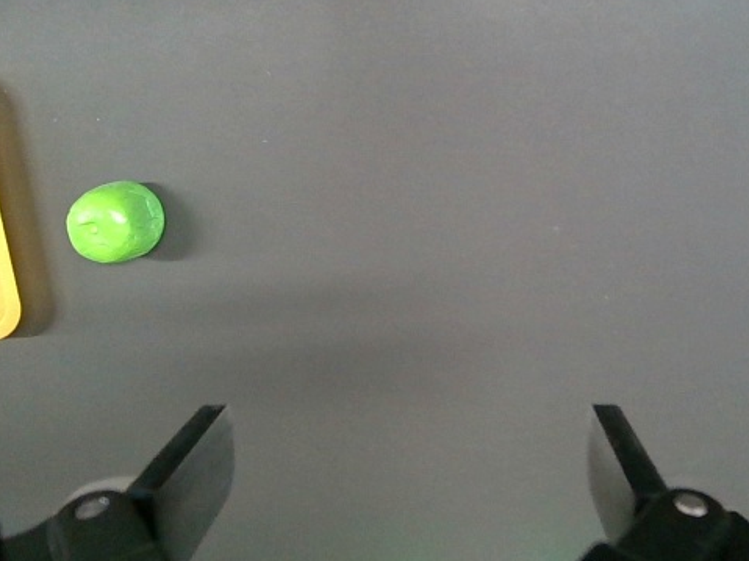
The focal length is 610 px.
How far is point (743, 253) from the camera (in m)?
0.588
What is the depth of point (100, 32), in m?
0.568
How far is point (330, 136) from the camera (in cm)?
57.9
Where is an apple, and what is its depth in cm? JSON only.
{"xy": [116, 222], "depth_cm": 53.3}
